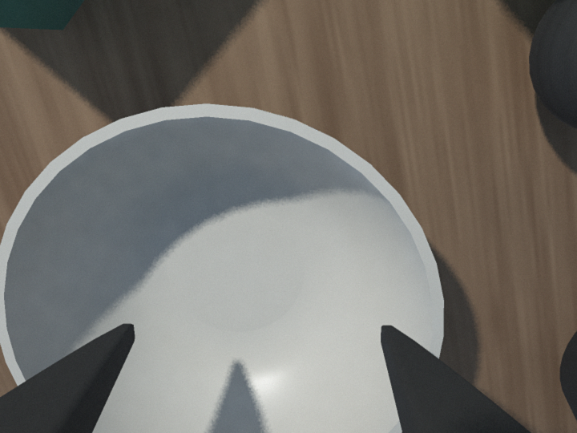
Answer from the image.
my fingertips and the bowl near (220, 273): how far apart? Around 4.8 centimetres, I'd say.
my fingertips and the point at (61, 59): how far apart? Around 10.4 centimetres, I'd say.
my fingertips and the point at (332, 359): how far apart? Around 5.2 centimetres, I'd say.
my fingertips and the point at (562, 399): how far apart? Around 13.2 centimetres, I'd say.
